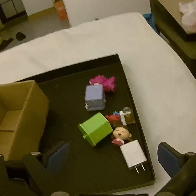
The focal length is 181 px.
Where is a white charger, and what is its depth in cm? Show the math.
Position in the image: (133, 153)
Edge pixels: (125, 161), (144, 153)
Span in the image = √((144 − 125)² + (161 − 153)²) = 21 px
Physical span ≈ 3.5 cm
Depth = focal length × physical span / span in the image = 181 × 3.5 / 21 = 30.2 cm
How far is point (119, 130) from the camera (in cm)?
32.8
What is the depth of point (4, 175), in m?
0.06
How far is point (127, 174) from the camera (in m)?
0.29
